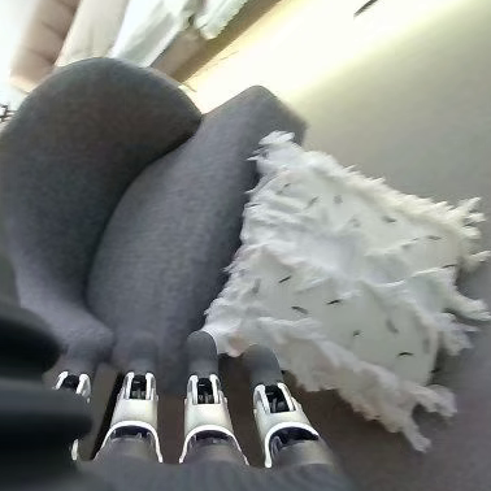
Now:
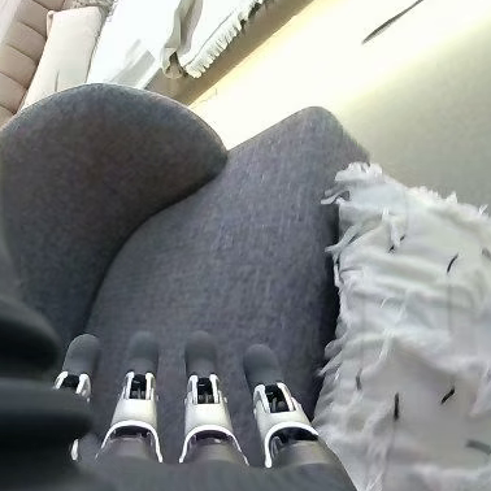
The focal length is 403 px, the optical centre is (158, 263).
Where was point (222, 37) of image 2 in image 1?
[233, 3]
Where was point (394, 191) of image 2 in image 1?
[293, 153]
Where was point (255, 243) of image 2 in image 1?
[202, 186]
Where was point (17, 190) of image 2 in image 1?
[44, 138]
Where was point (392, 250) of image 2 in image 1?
[279, 193]
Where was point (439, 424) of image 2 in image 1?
[278, 296]
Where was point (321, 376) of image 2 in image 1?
[227, 273]
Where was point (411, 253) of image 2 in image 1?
[289, 196]
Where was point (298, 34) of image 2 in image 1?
[300, 3]
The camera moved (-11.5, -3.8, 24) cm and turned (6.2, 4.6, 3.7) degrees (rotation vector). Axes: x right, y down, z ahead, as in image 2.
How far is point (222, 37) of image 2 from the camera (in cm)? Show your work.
In image 1: (233, 3)
Lens distortion: too large to triangulate
Depth by eye ≈ 129.6 cm
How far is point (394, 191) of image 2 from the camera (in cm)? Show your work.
In image 1: (293, 153)
Lens distortion: too large to triangulate
Depth by eye ≈ 48.4 cm
